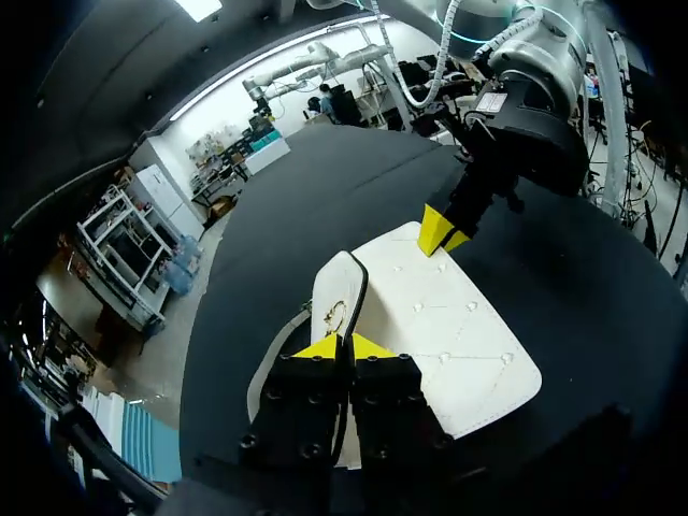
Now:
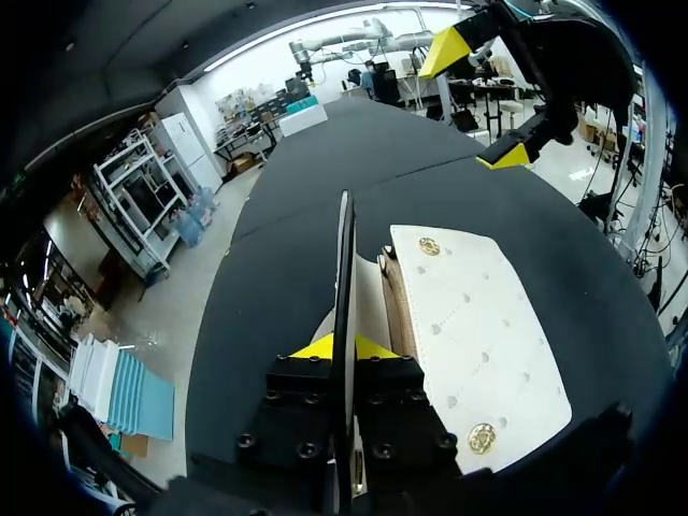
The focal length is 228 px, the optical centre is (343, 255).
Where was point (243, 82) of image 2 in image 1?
[209, 127]
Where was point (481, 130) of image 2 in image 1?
[442, 131]
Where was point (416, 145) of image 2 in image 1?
[371, 156]
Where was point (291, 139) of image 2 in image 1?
[259, 174]
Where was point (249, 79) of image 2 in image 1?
[214, 123]
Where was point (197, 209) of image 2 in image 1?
[183, 257]
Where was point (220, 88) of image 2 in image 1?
[188, 136]
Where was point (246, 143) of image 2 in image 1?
[221, 187]
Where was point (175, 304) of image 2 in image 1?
[176, 354]
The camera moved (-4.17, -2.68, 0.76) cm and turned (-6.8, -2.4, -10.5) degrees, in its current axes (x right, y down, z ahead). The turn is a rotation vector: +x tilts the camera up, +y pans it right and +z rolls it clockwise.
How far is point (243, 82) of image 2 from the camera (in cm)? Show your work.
Match in image 1: (209, 127)
Lens distortion: too large to triangulate
Estimated depth ~ 393.9 cm
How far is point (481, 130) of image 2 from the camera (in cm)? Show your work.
Match in image 1: (442, 131)
Lens distortion: too large to triangulate
Estimated depth ~ 153.2 cm
